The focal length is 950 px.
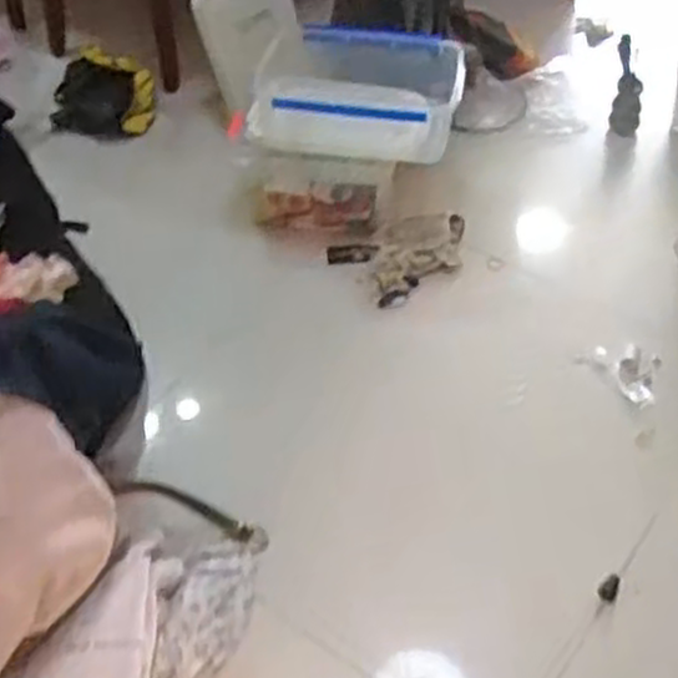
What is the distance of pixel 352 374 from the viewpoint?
164.0 cm

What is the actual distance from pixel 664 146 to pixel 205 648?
4.262 ft

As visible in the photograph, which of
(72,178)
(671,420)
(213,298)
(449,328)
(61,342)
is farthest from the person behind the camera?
(72,178)

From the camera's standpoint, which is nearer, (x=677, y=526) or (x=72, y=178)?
(x=677, y=526)

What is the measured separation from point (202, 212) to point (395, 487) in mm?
807

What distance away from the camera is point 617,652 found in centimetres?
128.7

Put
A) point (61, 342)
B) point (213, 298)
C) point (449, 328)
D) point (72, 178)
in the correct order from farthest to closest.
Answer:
point (72, 178) → point (213, 298) → point (449, 328) → point (61, 342)

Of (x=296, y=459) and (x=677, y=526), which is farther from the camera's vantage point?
(x=296, y=459)

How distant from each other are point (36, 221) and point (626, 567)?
1.048m

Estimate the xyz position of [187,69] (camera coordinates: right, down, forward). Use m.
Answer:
(-0.366, -0.653, 2.274)

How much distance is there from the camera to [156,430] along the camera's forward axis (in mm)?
1593

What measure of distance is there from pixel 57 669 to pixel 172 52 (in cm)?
142.1

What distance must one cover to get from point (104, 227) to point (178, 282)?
0.717 feet

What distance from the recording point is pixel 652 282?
1648 millimetres

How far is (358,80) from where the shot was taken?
1.853 metres

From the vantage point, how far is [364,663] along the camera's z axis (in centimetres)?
131.5

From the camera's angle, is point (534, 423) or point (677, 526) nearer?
point (677, 526)

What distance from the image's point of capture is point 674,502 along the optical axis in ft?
4.587

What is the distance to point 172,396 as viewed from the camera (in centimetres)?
164.8

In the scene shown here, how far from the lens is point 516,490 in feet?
4.756

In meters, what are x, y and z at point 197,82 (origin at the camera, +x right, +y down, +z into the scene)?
(-0.339, -0.614, 2.255)

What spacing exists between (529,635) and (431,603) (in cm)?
13.9

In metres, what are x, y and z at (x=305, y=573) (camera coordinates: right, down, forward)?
(-0.047, 0.340, 1.407)
